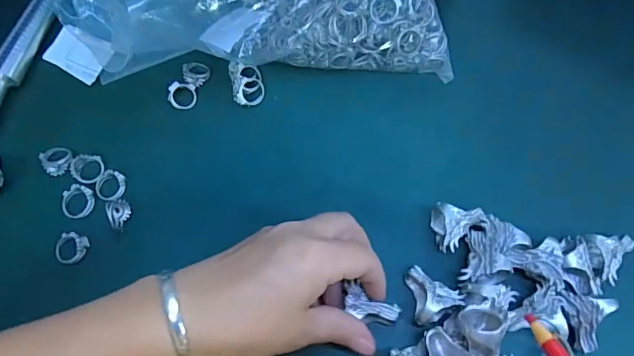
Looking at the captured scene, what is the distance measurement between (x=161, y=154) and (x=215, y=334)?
0.563 feet

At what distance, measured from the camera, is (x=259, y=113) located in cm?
36.4

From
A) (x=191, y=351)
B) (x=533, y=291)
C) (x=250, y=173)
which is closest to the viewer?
(x=191, y=351)

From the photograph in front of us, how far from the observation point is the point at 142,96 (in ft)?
1.205

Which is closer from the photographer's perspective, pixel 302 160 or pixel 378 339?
pixel 378 339

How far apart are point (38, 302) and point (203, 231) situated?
0.389 feet

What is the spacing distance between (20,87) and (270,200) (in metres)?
0.223

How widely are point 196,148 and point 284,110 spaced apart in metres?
0.073

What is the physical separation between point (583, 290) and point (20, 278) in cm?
38.2

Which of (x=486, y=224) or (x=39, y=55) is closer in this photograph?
(x=486, y=224)

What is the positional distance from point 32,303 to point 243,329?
180 mm

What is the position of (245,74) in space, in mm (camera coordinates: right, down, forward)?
(-57, -82, 371)

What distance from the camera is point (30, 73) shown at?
1.237 feet

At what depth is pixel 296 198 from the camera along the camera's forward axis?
0.343m

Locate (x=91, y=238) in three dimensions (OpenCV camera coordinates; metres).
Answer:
(-0.159, 0.043, 0.330)

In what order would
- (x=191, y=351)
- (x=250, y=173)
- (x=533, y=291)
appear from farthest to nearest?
(x=250, y=173) > (x=533, y=291) > (x=191, y=351)

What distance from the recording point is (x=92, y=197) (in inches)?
13.31

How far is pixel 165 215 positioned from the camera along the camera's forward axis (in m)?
0.335

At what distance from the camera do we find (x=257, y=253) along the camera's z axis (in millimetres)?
248

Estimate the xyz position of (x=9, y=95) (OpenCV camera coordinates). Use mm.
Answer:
(-242, -65, 368)

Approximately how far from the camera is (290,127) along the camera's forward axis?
0.360 m

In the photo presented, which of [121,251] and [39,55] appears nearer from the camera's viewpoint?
[121,251]

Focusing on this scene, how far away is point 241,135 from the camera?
14.12 inches
